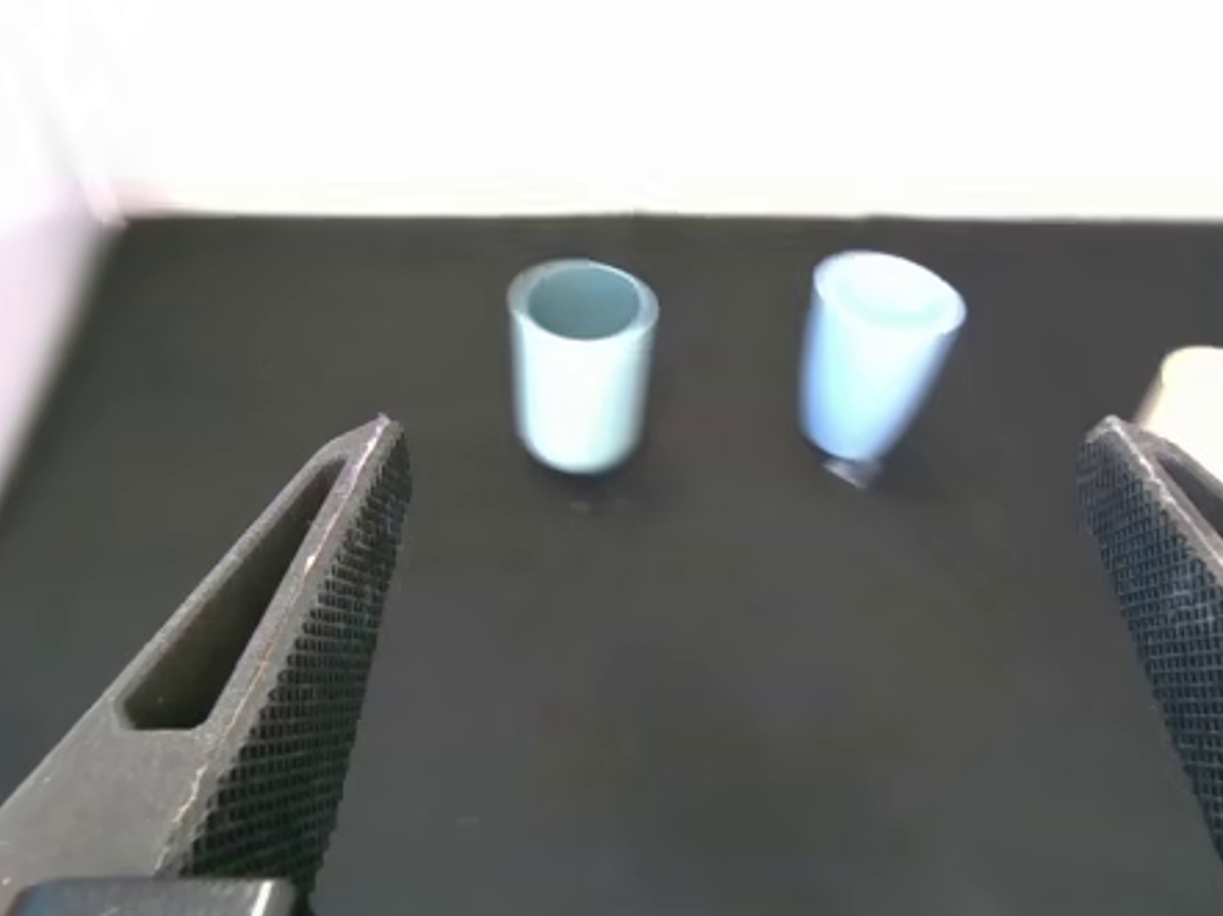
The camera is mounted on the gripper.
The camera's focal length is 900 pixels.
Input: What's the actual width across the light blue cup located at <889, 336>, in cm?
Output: I'd put it at 7.3 centimeters.
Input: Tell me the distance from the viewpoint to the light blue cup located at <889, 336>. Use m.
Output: Approximately 0.463 meters.
